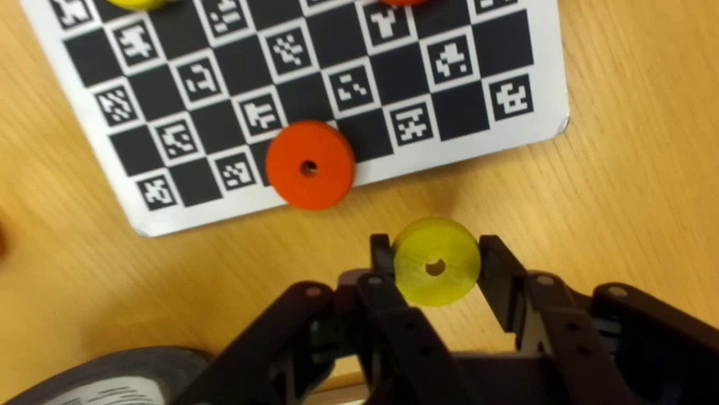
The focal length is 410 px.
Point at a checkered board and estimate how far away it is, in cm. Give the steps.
Location: (430, 77)
Opposite edges: (78, 118), (568, 118)
Size in the image = 568 - 78 = 490 px
Actual size ~ 20.6 cm
Distance from the camera = focal length * actual size / size in the image = 410 * 20.6 / 490 = 17.2 cm
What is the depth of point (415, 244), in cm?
16.2
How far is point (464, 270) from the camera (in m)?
0.163
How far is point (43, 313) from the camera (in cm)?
22.2
